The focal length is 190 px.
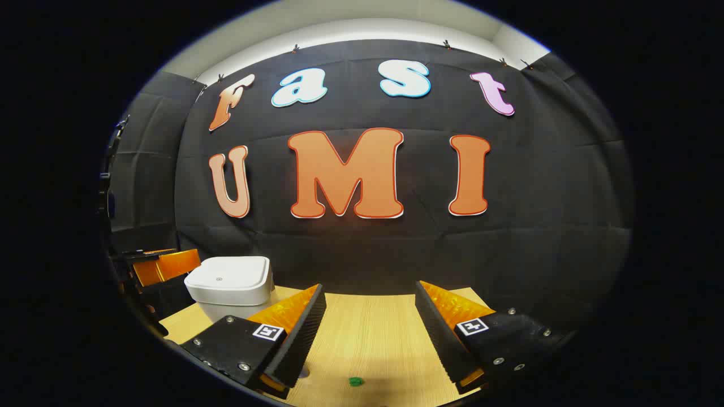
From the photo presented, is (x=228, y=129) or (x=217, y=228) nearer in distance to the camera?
(x=228, y=129)

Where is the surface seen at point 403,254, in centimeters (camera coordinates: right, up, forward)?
(13.6, -17.0, 58.6)

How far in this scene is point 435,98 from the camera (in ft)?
1.568

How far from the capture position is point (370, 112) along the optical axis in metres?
0.499

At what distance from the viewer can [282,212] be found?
576mm

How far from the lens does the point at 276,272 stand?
64.5cm

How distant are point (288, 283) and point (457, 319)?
739 mm

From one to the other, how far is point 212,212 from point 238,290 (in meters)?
0.555

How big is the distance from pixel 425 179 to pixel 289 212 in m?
0.443

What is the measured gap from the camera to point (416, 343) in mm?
358

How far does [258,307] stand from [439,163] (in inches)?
24.65

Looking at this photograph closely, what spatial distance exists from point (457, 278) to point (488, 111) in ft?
2.432

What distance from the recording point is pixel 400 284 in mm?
620

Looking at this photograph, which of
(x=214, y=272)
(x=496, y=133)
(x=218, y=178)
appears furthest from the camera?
(x=218, y=178)

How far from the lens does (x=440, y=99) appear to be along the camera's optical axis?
18.78 inches

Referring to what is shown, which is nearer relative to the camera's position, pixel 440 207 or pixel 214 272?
pixel 214 272

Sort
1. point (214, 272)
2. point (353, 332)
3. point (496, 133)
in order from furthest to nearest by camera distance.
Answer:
point (496, 133) → point (353, 332) → point (214, 272)

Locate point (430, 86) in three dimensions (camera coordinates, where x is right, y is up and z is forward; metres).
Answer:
(0.236, 0.485, 0.471)

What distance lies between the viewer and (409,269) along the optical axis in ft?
1.975

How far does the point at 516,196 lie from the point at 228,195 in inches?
43.77

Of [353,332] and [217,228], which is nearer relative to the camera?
[353,332]

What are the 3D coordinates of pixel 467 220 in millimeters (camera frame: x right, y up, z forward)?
(351, -42, 547)

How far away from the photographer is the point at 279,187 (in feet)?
1.831
